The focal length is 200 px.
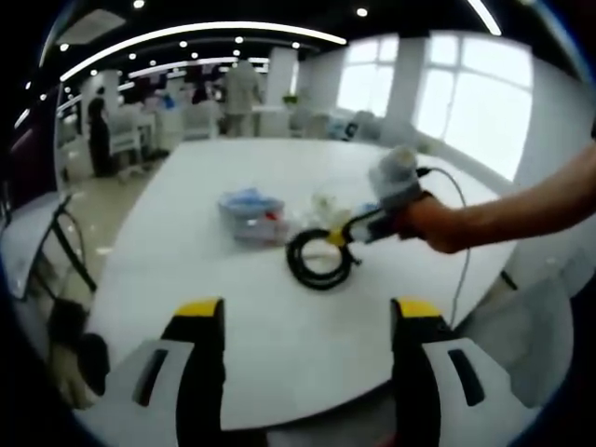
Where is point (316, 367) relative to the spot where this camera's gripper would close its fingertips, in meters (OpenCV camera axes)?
(0.015, 0.131, 0.068)

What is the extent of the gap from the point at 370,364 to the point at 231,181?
0.569 m

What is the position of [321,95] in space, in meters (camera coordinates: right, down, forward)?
(0.424, -3.264, 4.499)

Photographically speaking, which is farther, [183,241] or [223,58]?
[223,58]

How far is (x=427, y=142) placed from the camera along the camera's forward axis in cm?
220.9

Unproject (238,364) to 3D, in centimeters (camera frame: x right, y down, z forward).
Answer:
(-8.0, 17.5, 18.0)

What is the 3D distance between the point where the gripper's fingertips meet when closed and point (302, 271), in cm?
18.7

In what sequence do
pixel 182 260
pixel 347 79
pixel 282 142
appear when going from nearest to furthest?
pixel 182 260 < pixel 282 142 < pixel 347 79

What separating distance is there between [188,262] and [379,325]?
1.075 ft

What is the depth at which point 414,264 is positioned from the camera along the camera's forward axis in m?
0.367

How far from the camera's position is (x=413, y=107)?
230.8 cm

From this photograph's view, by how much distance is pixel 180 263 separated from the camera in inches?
11.42

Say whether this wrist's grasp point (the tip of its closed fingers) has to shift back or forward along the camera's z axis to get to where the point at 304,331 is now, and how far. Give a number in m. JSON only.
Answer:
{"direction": "forward", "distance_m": 0.109}

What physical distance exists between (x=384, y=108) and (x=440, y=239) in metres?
3.549

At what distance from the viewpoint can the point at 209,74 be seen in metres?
2.118

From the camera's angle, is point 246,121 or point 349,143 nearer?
point 349,143

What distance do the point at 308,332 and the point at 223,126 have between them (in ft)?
9.017

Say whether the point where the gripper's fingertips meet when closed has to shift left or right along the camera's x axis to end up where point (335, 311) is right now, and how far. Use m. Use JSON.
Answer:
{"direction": "right", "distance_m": 0.047}

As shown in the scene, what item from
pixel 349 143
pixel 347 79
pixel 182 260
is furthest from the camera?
pixel 347 79

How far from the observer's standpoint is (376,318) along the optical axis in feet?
0.845

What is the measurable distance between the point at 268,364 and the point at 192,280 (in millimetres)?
175

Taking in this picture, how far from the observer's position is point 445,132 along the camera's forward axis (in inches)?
76.15

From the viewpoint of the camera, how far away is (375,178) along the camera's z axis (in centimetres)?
26.3

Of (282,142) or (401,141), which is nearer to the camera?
(282,142)

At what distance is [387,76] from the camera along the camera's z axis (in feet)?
8.555

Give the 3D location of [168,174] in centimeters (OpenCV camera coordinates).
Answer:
(-48.6, -15.7, 56.5)

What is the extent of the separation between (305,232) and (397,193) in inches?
6.69
